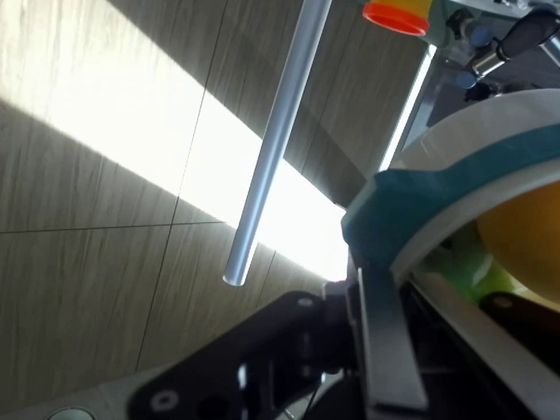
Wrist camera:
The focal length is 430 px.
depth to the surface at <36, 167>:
1.932 m
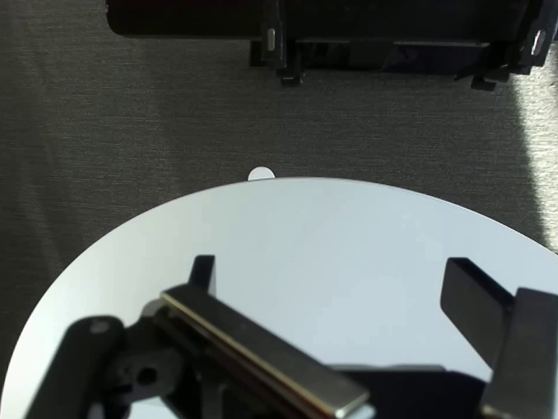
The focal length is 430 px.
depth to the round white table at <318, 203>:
0.526 m
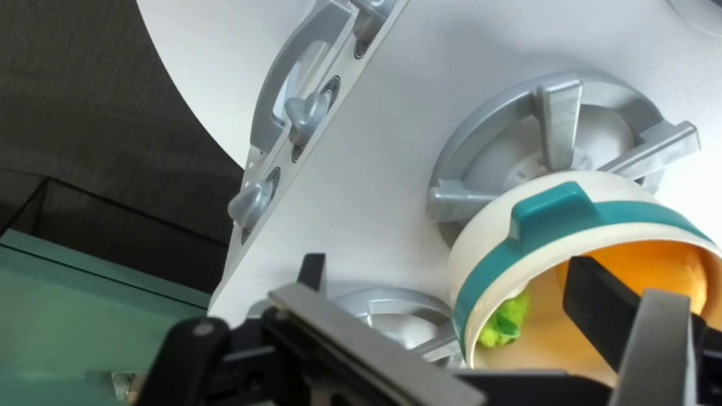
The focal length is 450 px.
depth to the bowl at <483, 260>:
0.200 m
